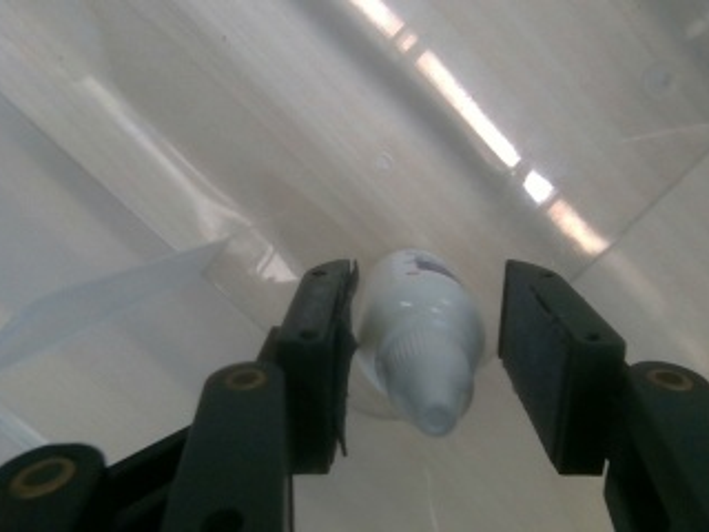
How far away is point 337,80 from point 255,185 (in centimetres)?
4.2

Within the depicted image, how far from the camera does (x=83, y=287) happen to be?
0.550 ft

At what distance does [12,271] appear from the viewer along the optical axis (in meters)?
0.17

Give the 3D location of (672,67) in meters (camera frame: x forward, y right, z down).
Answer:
(0.145, 0.101, -0.063)

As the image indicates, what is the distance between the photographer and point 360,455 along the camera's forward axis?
17.6 centimetres

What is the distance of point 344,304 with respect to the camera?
89 mm

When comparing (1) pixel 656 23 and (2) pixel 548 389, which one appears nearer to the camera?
(2) pixel 548 389

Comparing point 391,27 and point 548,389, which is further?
point 391,27

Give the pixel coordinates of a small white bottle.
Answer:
(422, 333)

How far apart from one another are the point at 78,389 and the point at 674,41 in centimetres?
23.0

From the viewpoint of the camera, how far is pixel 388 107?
15.2 cm

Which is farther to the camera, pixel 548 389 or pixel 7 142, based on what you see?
pixel 7 142

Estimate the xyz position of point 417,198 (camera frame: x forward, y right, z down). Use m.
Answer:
(0.157, 0.021, -0.022)

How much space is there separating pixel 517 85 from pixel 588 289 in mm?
72

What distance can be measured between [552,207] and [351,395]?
95mm

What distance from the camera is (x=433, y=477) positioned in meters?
0.18

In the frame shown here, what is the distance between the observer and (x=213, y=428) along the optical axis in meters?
0.06

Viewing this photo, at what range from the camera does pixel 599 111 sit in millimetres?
149
